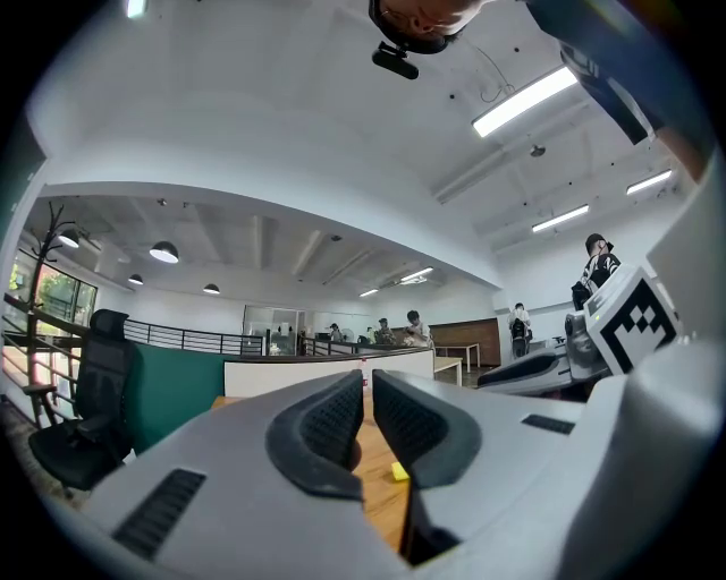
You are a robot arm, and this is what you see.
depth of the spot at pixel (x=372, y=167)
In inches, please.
76.3
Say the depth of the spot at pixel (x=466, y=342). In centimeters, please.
433.8
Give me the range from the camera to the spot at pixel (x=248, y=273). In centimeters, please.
489.1
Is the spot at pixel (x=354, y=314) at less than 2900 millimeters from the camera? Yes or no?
no
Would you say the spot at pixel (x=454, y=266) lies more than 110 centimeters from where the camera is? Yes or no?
yes
